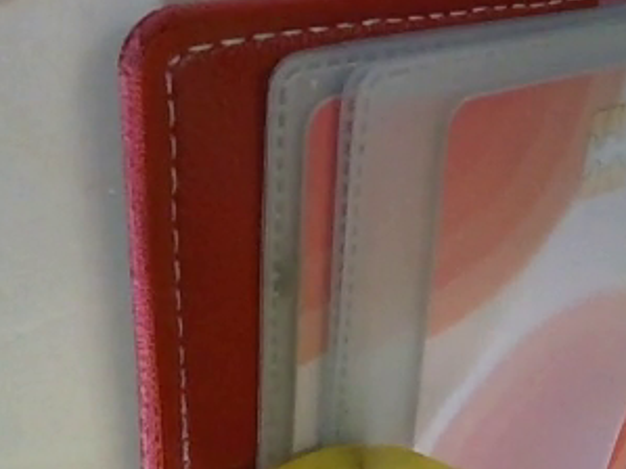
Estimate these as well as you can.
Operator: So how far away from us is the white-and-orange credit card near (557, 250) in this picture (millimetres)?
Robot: Around 103mm.
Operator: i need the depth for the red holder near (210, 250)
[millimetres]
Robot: Around 75mm.
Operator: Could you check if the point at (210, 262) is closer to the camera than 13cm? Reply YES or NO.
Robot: YES.
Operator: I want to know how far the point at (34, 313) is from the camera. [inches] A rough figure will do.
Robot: Around 3in.
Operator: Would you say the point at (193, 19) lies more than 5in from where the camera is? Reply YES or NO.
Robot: NO.
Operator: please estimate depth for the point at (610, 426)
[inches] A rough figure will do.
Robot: Around 5in.
